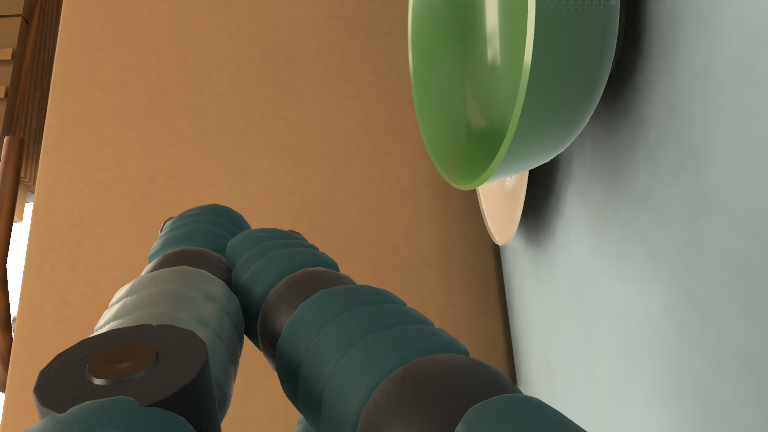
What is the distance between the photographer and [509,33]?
0.796 ft

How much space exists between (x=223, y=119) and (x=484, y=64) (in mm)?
250

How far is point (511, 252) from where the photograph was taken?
1.280 feet

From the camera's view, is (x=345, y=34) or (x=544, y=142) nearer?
(x=544, y=142)

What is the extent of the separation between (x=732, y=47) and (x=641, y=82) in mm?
48

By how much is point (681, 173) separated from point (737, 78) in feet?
0.107

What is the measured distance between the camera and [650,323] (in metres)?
0.192

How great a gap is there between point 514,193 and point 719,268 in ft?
0.489

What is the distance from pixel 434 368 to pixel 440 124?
0.178 m

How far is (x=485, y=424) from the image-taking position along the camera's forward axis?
0.206 ft

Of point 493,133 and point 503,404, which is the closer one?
point 503,404

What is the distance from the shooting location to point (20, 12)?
10.996ft

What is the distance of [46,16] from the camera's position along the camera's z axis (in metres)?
3.511

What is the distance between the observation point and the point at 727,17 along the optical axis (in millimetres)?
141

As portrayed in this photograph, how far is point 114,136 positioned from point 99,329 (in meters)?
0.396

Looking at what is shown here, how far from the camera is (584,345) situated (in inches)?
10.12

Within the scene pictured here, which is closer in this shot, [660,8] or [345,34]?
[660,8]

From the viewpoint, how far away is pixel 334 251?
0.422 m

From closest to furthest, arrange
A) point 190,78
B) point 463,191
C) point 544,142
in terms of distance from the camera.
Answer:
point 544,142, point 463,191, point 190,78

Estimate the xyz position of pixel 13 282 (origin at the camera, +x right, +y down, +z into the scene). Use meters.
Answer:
(-1.651, 0.296, 3.231)

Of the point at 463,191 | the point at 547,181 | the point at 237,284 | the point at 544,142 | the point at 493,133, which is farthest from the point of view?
the point at 463,191

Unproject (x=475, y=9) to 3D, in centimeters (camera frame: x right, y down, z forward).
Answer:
(3.1, -7.1, 24.8)

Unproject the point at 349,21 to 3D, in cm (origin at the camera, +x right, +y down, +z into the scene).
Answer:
(-2.3, -13.1, 48.7)
